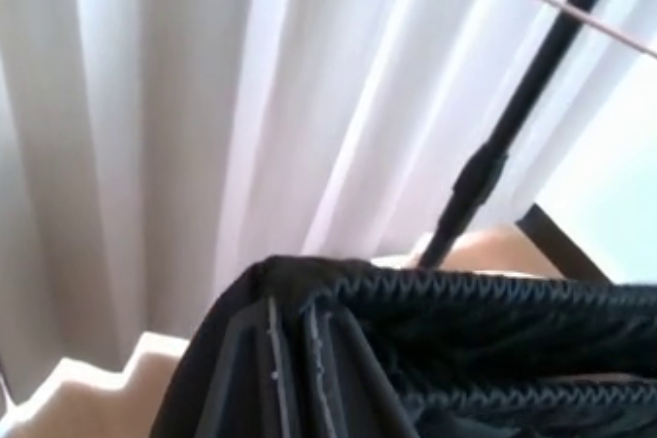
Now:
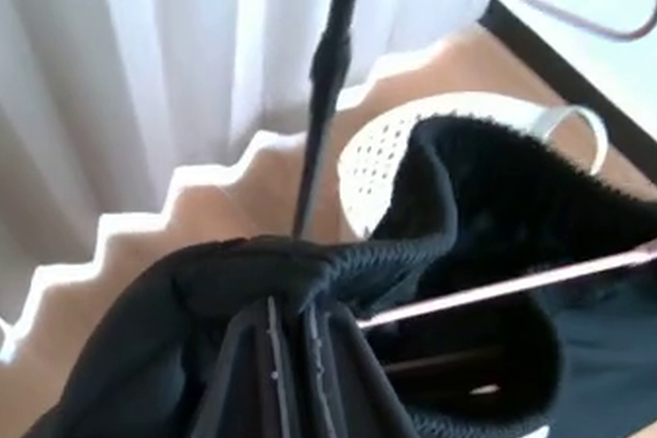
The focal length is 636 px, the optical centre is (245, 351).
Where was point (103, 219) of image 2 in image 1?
[145, 336]
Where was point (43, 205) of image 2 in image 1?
[95, 298]
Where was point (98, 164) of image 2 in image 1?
[158, 271]
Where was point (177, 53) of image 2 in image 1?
[263, 185]
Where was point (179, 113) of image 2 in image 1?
[246, 243]
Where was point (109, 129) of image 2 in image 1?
[180, 240]
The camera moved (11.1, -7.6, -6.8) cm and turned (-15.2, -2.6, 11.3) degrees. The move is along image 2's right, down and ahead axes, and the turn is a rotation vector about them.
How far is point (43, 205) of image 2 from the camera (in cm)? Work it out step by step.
In image 1: (95, 298)
Lens distortion: small
Corrected for the turn = (95, 298) rotated by (15.2, 2.6, -11.3) degrees = (93, 153)
Disparity in y = 153 - 205 = -52 px
Pixels from centre = 153 - 351 = -198 px
Depth = (focal length * move down - pixels from centre * move ahead) / disparity = (636 * (-7.6) - (-198) * (-6.8)) / (-52) = (-4833.6 - 1346.4) / (-52) = -6180 / (-52) = 118.8 cm
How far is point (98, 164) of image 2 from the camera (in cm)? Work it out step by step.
In image 1: (158, 271)
Lens distortion: small
Corrected for the turn = (158, 271) rotated by (15.2, 2.6, -11.3) degrees = (150, 109)
Disparity in y = 109 - 164 = -55 px
Pixels from centre = 109 - 351 = -242 px
Depth = (focal length * move down - pixels from centre * move ahead) / disparity = (636 * (-7.6) - (-242) * (-6.8)) / (-55) = (-4833.6 - 1645.6) / (-55) = -6479.2 / (-55) = 117.8 cm
